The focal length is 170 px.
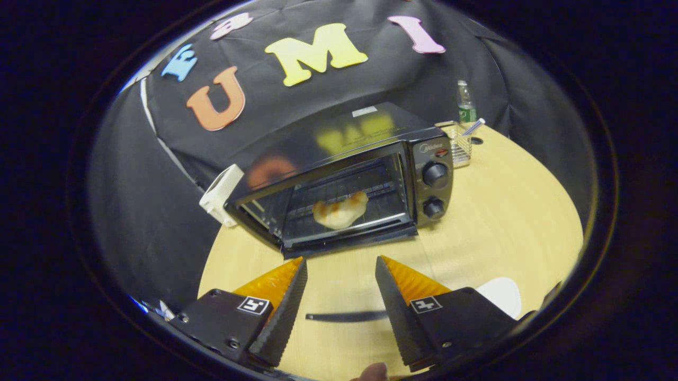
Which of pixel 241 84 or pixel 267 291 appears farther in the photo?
pixel 241 84

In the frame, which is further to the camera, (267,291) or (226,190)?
(226,190)

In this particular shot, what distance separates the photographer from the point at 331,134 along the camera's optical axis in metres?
0.261

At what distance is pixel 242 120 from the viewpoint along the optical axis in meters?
0.574

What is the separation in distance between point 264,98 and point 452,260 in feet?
2.690

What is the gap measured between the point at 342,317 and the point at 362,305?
4.2 centimetres

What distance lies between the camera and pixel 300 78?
0.505m

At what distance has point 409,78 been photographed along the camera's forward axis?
0.477m

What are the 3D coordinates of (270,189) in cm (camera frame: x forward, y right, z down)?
(21.1, -9.1, -0.7)

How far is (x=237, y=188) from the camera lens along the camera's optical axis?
26.2cm

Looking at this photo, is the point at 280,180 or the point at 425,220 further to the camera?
the point at 425,220

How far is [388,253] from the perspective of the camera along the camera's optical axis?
274 mm

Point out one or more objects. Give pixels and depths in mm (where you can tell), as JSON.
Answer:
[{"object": "croissant-shaped pastry", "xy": [339, 208], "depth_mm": 309}, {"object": "electric oven", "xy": [345, 174]}, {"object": "white plate", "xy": [500, 293]}, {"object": "round wooden table", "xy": [508, 211]}]

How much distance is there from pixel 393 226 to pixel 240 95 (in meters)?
0.774

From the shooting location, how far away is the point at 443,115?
563mm

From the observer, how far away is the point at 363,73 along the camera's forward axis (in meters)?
0.489

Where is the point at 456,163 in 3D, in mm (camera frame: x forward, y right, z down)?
(332, 279, -82)

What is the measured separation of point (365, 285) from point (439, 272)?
0.125m
